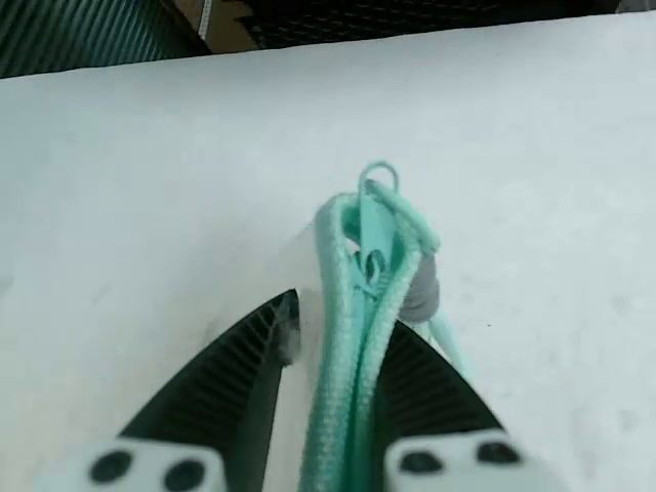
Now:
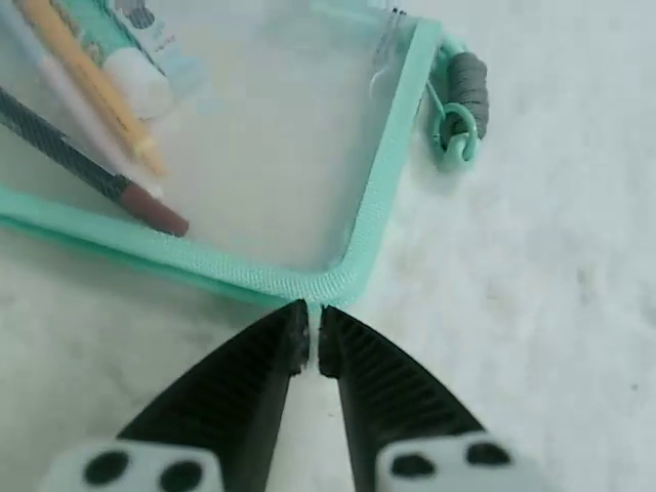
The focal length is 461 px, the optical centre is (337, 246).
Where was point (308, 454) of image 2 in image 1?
out of view
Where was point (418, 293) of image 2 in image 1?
out of view
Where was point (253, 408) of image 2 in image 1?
on the gripper
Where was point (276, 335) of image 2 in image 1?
on the gripper
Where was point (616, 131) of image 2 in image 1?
out of view
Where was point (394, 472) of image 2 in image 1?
on the gripper
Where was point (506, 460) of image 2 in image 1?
on the gripper
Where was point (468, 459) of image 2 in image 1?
on the gripper
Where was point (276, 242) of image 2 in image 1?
out of view
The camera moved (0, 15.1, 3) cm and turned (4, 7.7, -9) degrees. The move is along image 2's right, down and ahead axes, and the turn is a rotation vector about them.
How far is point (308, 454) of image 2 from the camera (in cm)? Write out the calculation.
Same point in image 1: out of view, so can't triangulate
Estimated depth ≈ 15.4 cm
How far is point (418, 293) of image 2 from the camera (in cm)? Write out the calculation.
Same point in image 1: out of view, so can't triangulate
Estimated depth ≈ 17.5 cm
